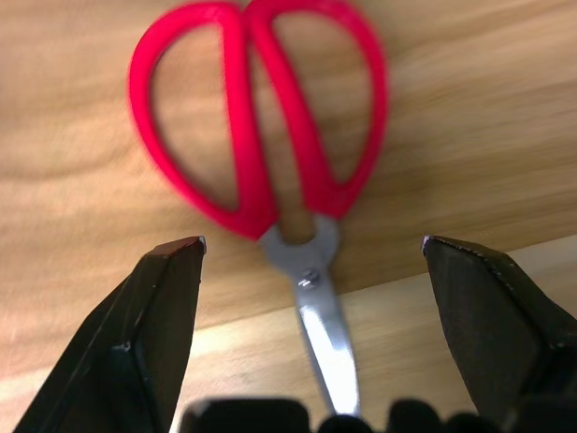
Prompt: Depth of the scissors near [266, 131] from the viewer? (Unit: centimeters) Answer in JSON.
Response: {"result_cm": 13.6}

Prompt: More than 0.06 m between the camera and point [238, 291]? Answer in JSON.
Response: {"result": true}

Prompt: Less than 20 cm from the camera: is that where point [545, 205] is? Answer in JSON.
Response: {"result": true}

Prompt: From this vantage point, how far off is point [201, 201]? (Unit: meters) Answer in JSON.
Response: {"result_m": 0.132}

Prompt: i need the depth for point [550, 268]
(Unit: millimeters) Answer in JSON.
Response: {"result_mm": 132}

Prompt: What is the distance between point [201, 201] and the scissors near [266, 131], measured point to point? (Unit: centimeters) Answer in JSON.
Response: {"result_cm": 3.5}

